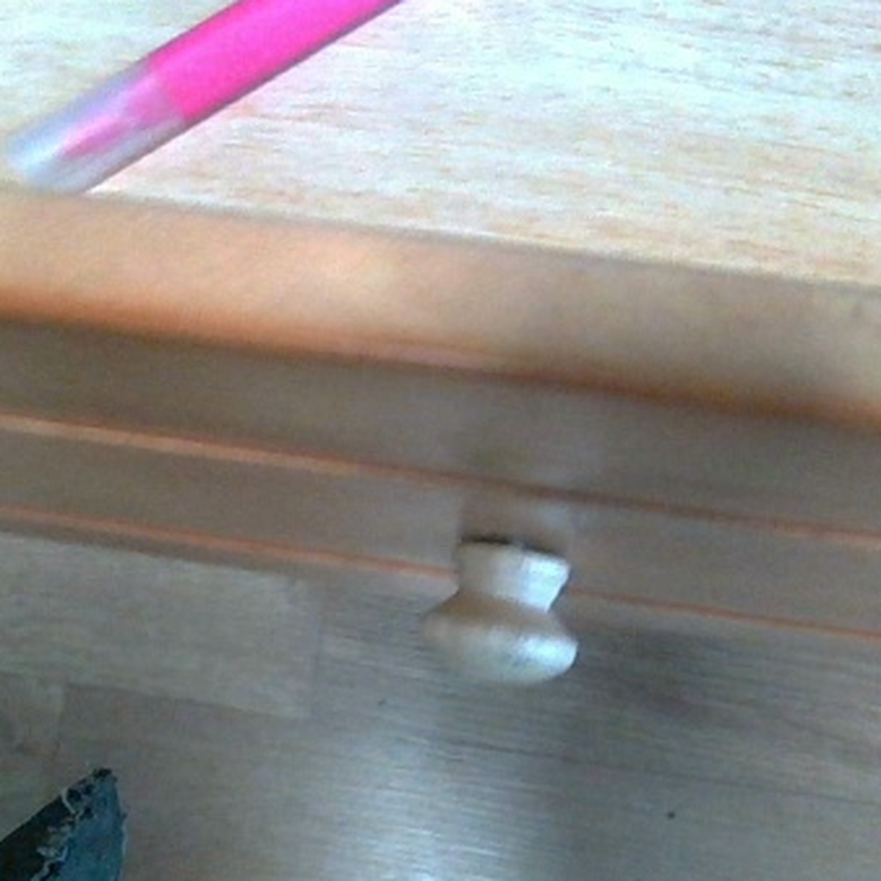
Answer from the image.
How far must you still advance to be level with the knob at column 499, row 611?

About 6.0 centimeters.

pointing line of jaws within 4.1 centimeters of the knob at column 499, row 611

Yes.

